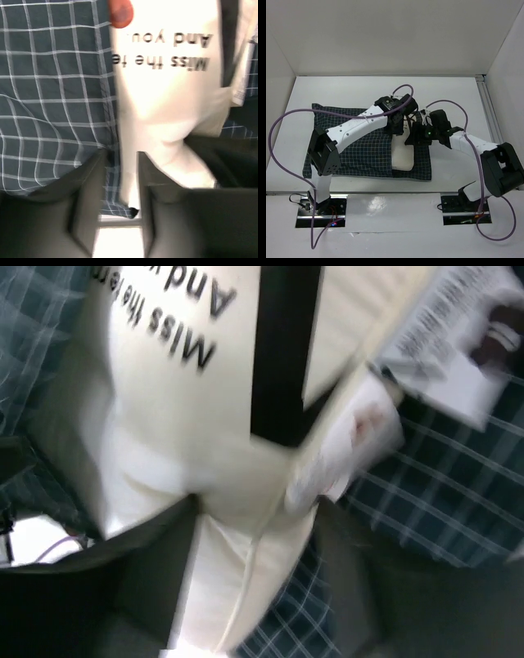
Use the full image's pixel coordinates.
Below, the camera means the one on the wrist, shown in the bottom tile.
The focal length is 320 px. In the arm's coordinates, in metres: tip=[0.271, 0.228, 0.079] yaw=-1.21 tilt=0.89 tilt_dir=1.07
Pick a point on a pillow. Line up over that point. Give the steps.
Pillow: at (188, 421)
Going straight down, the gripper lands at: (253, 502)
Gap right in the image ≈ -0.010 m
Gap up in the image ≈ 0.038 m
Image right, in the arm's axes = (cos(yaw), sin(yaw)) = (cos(-1.21), sin(-1.21)) = (0.353, -0.936)
Image up, in the arm's axes = (-sin(yaw), cos(yaw)) = (0.936, 0.353)
Move = gap right × image right + gap up × image up = -0.010 × (0.353, -0.936) + 0.038 × (0.936, 0.353) = (0.032, 0.023) m
Target = tip + move = (0.271, 0.228) + (0.032, 0.023) = (0.303, 0.251) m
Length of the move = √(0.032² + 0.023²) = 0.039 m
Lined up before moving (within 0.02 m)? 0.039 ≥ 0.02, so no
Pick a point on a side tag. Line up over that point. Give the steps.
Side tag: at (344, 443)
Going straight down, the gripper lands at: (253, 502)
Gap right in the image ≈ 0.045 m
Gap up in the image ≈ 0.033 m
Image right, in the arm's axes = (cos(yaw), sin(yaw)) = (cos(-1.21), sin(-1.21)) = (0.353, -0.936)
Image up, in the arm's axes = (-sin(yaw), cos(yaw)) = (0.936, 0.353)
Move = gap right × image right + gap up × image up = 0.045 × (0.353, -0.936) + 0.033 × (0.936, 0.353) = (0.047, -0.030) m
Target = tip + move = (0.271, 0.228) + (0.047, -0.030) = (0.318, 0.198) m
Length of the move = √(0.047² + (-0.030)²) = 0.056 m
Lined up before moving (within 0.02 m)? 0.056 ≥ 0.02, so no
